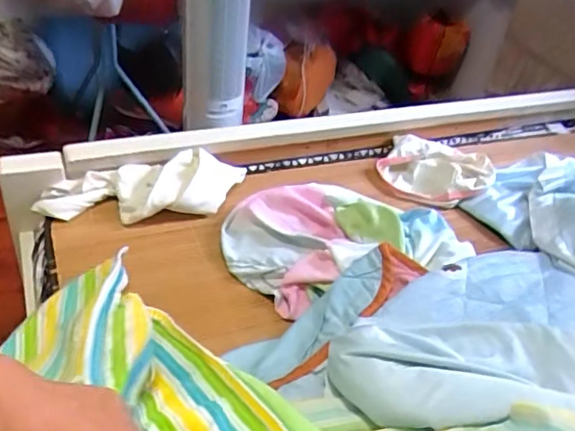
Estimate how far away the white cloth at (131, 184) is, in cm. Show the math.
Opposite edges: (34, 203), (244, 177)
Actual size: about 34.6 cm
Apparent size = sqrt((244 - 34)^2 + (203 - 177)^2) = 212 px
Focal length: about 550 px
Depth = focal length * actual size / apparent size = 550 * 34.6 / 212 = 89.8 cm
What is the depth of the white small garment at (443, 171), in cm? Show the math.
Opposite edges: (379, 159), (486, 188)
Actual size: about 21.4 cm
Apparent size = sqrt((486 - 379)^2 + (188 - 159)^2) = 111 px
Depth = focal length * actual size / apparent size = 550 * 21.4 / 111 = 106.0 cm
